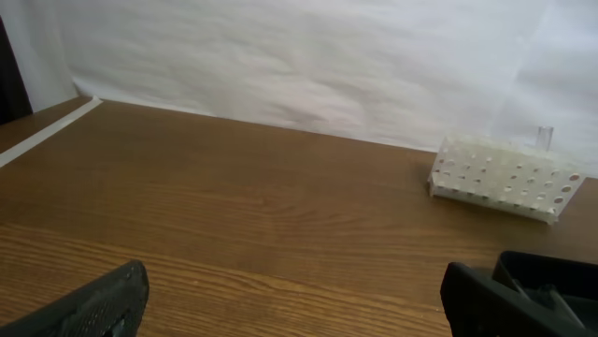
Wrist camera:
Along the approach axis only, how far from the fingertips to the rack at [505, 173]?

Approximately 0.317 m

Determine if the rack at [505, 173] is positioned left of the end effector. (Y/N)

N

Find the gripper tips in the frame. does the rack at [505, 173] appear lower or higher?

Higher

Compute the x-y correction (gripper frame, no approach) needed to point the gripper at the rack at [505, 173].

0.294 m to the right and 0.121 m down

